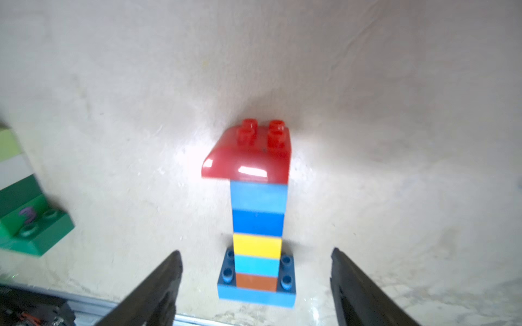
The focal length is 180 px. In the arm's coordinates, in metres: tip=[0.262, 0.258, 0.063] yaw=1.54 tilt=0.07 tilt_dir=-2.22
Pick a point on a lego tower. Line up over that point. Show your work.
Lego tower: at (249, 156)
Going straight down, the gripper lands at: (261, 232)
Error right in the picture ≈ -0.007 m
Error up in the picture ≈ 0.049 m
Picture right, in the arm's axes = (cos(yaw), sin(yaw)) = (cos(1.54), sin(1.54)) = (0.031, 1.000)
Picture up, in the arm's axes = (-sin(yaw), cos(yaw)) = (-1.000, 0.031)
Move = error right · picture right + error up · picture up = -0.007 · (0.031, 1.000) + 0.049 · (-1.000, 0.031) = (-0.049, -0.005) m
Goal = tip + move = (0.262, 0.258) + (-0.049, -0.005) = (0.213, 0.253) m
Distance to move = √((-0.049)² + (-0.005)²) = 0.049 m
Already lined up (within 0.02 m)? 0.049 ≥ 0.02, so no
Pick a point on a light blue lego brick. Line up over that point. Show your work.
Light blue lego brick: at (252, 197)
Going straight down, the gripper lands at: (261, 232)
Error right in the picture ≈ -0.005 m
Error up in the picture ≈ 0.025 m
Picture right, in the arm's axes = (cos(yaw), sin(yaw)) = (cos(1.54), sin(1.54)) = (0.031, 1.000)
Picture up, in the arm's axes = (-sin(yaw), cos(yaw)) = (-1.000, 0.031)
Move = error right · picture right + error up · picture up = -0.005 · (0.031, 1.000) + 0.025 · (-1.000, 0.031) = (-0.025, -0.004) m
Goal = tip + move = (0.262, 0.258) + (-0.025, -0.004) = (0.237, 0.254) m
Distance to move = √((-0.025)² + (-0.004)²) = 0.025 m
Already lined up (within 0.02 m)? 0.025 ≥ 0.02, so no
